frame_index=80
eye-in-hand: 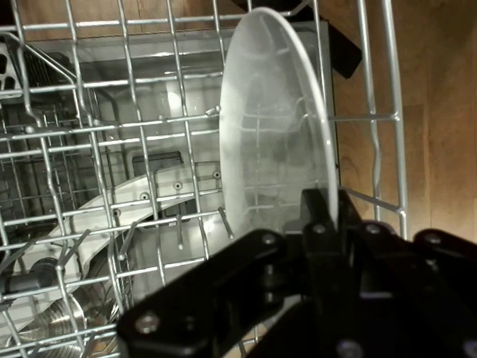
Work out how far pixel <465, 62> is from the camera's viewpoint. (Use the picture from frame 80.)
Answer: Roughly 99.8 cm
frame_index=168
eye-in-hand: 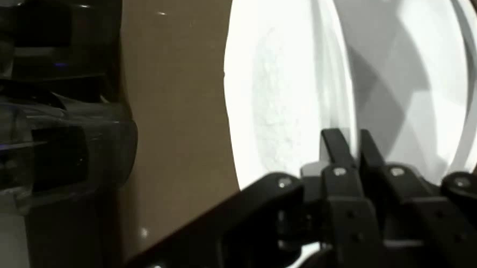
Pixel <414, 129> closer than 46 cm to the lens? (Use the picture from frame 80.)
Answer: No
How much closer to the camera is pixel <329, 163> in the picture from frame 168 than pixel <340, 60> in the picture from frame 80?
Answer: 73.1 cm
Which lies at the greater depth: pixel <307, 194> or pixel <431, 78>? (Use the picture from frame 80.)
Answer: Pixel <431, 78>
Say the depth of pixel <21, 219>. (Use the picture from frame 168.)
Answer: Roughly 64.5 cm
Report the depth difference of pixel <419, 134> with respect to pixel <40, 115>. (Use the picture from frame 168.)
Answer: Roughly -28.9 cm
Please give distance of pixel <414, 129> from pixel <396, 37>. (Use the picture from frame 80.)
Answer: Roughly 25.6 cm
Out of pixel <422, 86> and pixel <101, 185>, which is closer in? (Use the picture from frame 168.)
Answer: Pixel <422, 86>
